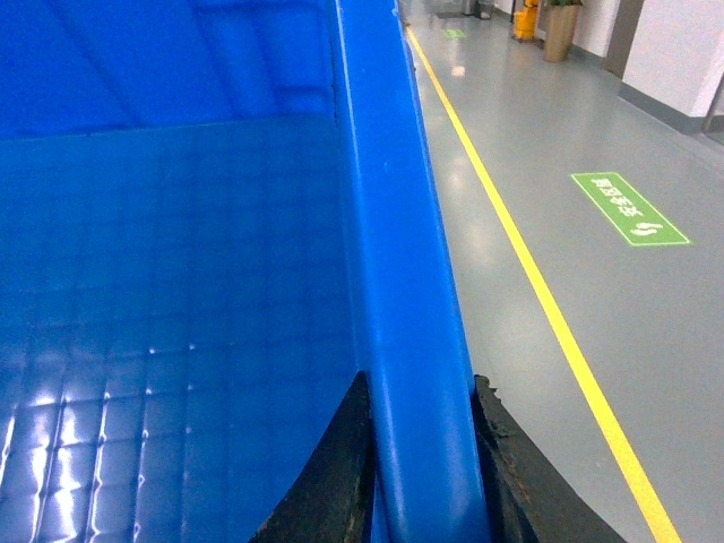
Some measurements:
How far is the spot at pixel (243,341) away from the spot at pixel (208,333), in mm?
20mm
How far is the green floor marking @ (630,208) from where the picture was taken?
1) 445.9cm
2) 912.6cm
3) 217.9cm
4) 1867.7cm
3) 217.9cm
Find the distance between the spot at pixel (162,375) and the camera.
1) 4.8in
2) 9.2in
2) 9.2in
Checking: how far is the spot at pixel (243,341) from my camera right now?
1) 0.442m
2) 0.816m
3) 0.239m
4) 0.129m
3) 0.239m
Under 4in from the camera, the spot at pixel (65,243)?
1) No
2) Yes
1) No
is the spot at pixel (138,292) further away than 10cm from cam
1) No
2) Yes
2) Yes
